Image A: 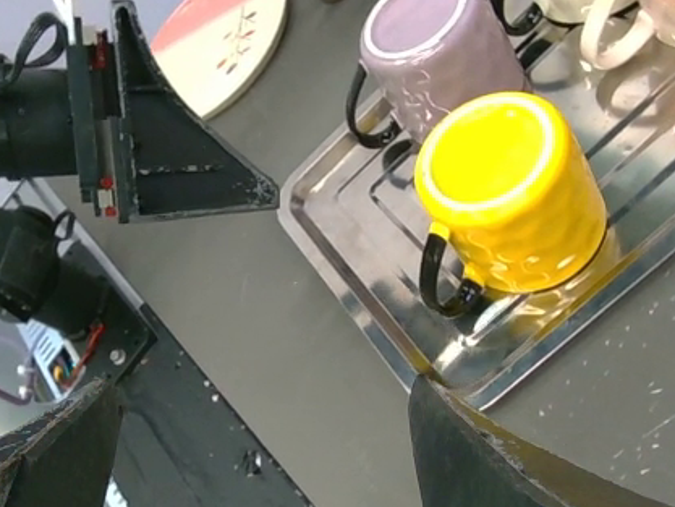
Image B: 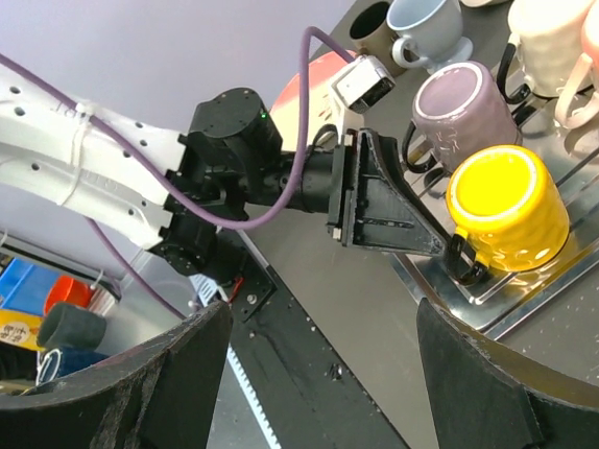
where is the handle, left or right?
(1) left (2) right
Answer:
(2) right
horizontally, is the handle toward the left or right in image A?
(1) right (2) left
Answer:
(1) right
